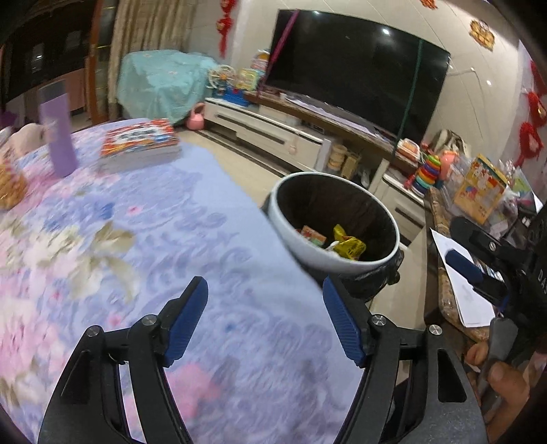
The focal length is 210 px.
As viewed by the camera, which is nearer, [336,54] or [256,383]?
[256,383]

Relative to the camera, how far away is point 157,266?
19.7cm

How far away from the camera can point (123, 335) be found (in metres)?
0.06

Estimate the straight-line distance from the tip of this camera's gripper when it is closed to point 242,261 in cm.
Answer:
9.4

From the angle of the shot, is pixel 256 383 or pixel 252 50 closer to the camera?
pixel 256 383

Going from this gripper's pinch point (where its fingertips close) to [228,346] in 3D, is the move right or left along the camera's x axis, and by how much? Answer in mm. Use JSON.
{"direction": "left", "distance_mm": 30}

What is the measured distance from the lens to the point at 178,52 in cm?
156.1

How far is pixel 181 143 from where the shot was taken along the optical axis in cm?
41.9

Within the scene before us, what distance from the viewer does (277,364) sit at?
5.94 inches

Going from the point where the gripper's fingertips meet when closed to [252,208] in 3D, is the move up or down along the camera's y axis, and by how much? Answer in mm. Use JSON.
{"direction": "up", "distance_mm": 56}

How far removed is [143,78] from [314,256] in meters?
2.06

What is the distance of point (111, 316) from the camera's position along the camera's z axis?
5.74 inches

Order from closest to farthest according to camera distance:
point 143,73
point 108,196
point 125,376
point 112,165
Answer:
point 125,376 → point 108,196 → point 112,165 → point 143,73

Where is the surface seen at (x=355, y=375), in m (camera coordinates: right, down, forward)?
(0.086, 0.142, 0.146)

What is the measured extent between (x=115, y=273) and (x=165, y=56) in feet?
7.76

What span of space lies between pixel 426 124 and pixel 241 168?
1206 mm

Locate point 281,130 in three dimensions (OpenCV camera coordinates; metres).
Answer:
(0.116, -0.615, 1.286)

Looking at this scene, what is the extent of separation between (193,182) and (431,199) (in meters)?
0.77

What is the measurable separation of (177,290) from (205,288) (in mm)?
94

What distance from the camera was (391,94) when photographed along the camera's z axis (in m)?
0.86

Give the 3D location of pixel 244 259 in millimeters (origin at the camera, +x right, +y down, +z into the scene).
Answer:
(-20, 37, 223)

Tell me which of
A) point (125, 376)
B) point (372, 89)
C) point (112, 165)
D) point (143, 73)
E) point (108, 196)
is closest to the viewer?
point (125, 376)

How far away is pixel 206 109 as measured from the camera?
1647 mm

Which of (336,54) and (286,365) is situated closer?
(286,365)

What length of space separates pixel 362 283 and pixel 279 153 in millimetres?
1285

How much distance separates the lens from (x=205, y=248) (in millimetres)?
225

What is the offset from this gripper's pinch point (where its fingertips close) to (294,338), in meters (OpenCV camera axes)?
(0.028, 0.069, 0.040)
